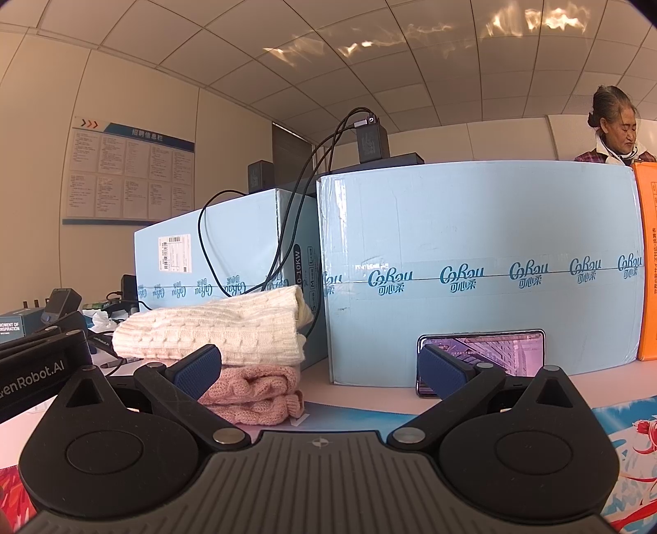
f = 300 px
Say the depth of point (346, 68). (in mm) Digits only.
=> 2378
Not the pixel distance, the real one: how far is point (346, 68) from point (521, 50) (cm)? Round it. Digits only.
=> 168
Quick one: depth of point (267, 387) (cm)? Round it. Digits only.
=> 29
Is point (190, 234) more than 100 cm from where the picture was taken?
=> no
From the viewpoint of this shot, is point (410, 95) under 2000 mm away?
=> no
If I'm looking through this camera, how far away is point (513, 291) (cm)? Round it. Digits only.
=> 31
